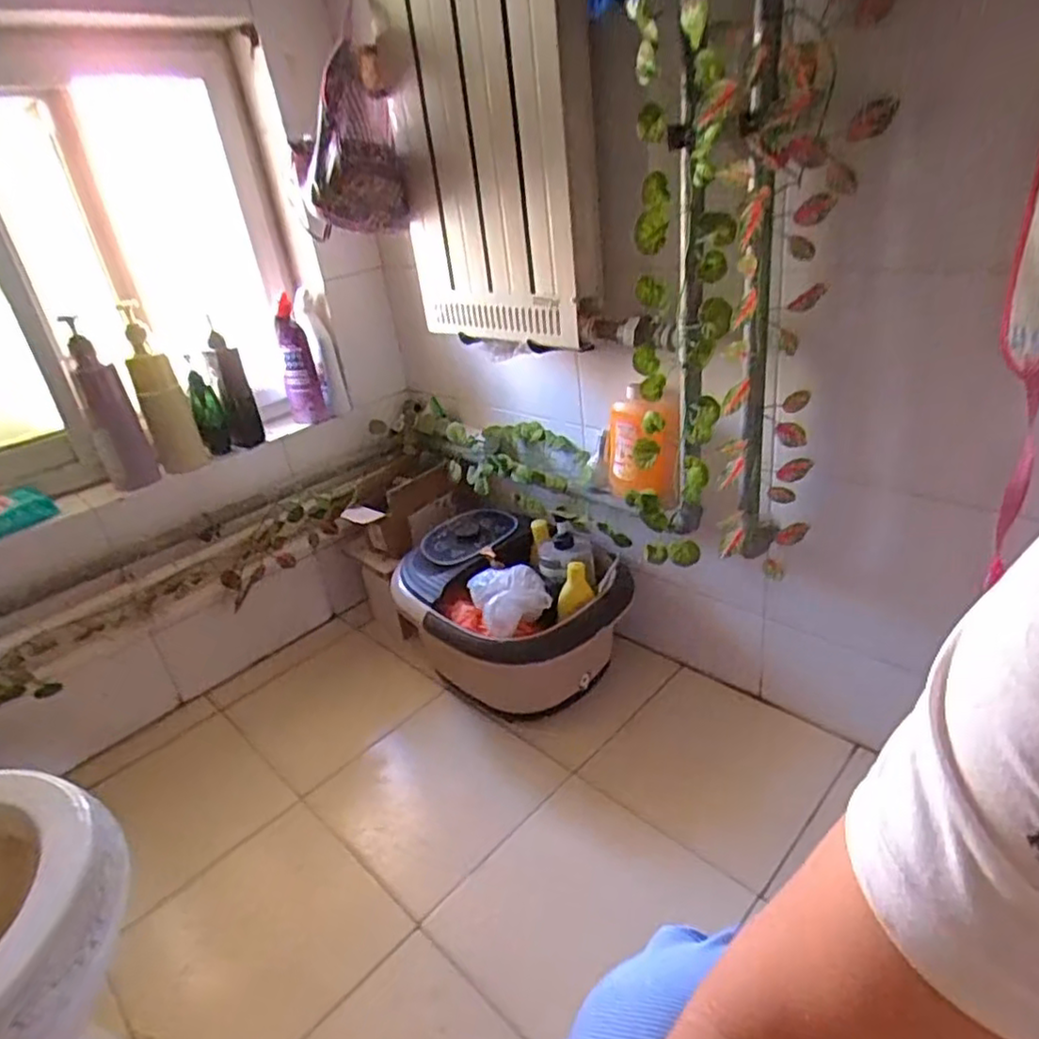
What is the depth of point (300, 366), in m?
1.274
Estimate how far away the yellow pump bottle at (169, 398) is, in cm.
111.8
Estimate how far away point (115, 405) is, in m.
1.060
